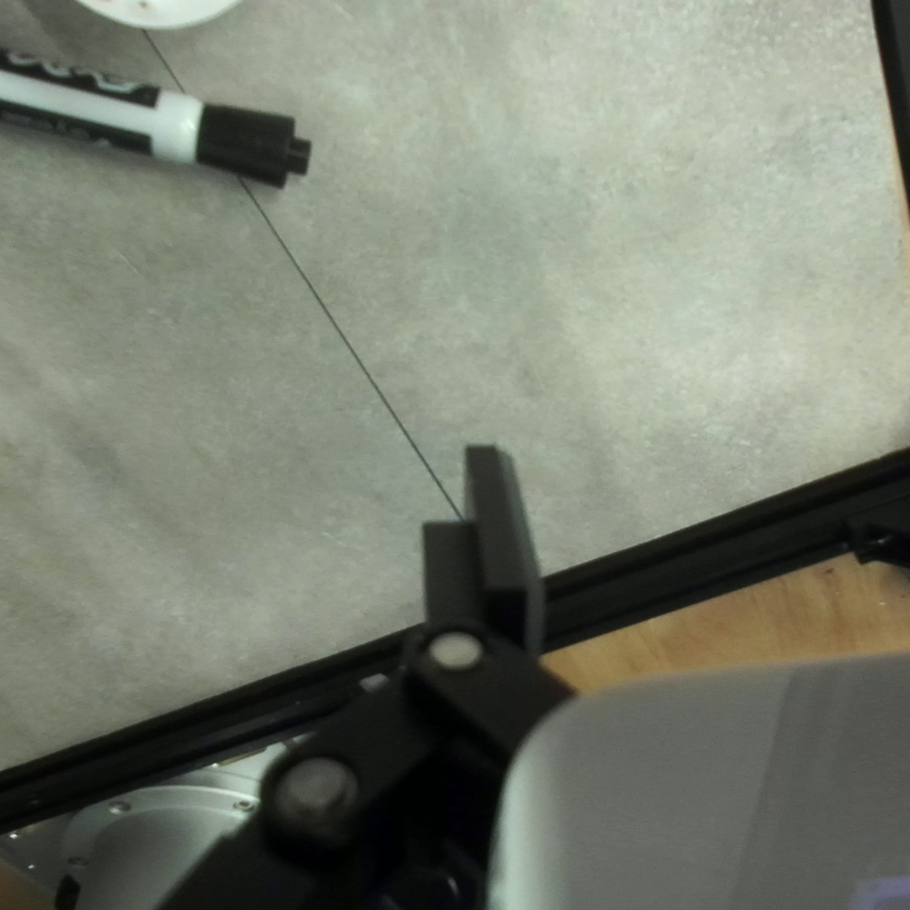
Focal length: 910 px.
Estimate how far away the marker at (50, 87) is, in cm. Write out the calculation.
Physical span ≈ 1.5 cm
Opposite edges: (41, 130), (56, 64)
Apparent span = √((56 − 41)² + (130 − 64)²) = 68 px
Distance = focal length × physical span ÷ apparent span = 910 × 1.5 ÷ 68 = 20.1 cm
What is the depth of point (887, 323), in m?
0.275
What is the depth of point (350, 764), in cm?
9.7
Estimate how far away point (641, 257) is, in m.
0.258
